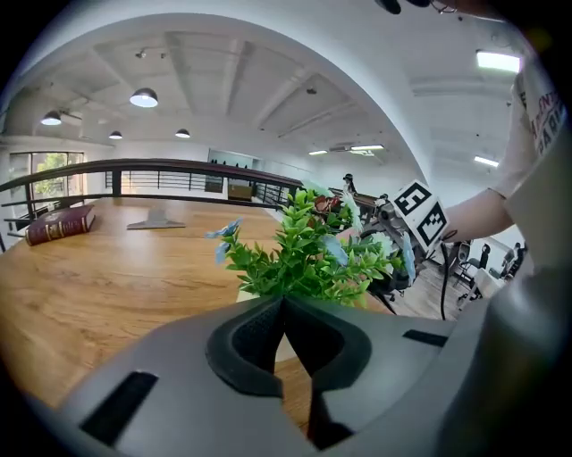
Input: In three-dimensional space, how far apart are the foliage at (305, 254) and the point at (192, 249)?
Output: 0.286 m
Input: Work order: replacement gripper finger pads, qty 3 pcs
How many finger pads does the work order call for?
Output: 3 pcs
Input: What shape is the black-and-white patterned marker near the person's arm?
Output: It's roughly square.
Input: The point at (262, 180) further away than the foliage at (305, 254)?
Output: yes
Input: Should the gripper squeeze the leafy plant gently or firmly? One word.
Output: Gently
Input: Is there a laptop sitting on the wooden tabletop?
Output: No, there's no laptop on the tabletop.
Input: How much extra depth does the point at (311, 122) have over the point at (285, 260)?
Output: 3.803 m
